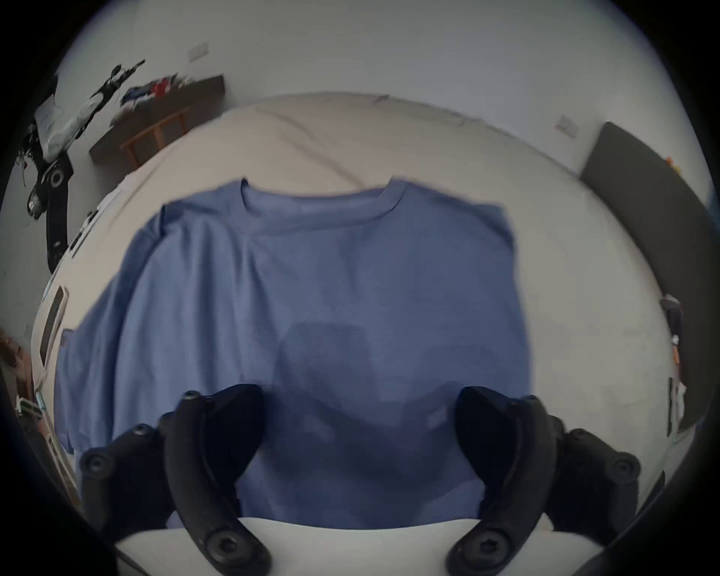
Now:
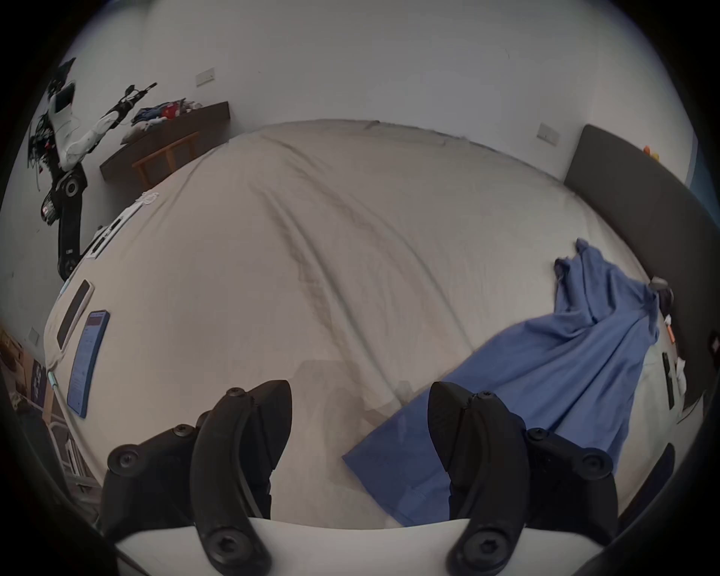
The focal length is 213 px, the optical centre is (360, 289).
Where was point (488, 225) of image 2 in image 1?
[522, 229]
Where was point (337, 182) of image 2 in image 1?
[345, 163]
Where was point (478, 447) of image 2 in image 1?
on the gripper
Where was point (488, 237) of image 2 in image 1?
[524, 246]
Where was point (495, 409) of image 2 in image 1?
on the gripper
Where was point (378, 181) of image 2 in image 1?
[395, 163]
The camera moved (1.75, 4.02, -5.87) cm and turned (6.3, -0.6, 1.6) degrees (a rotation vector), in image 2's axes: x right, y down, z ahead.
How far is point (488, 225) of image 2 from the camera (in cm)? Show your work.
Match in image 1: (522, 229)
Lens distortion: too large to triangulate
Depth by eye: about 30.2 cm
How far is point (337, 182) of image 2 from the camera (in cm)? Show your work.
Match in image 1: (345, 163)
Lens distortion: too large to triangulate
Depth by eye: about 35.7 cm
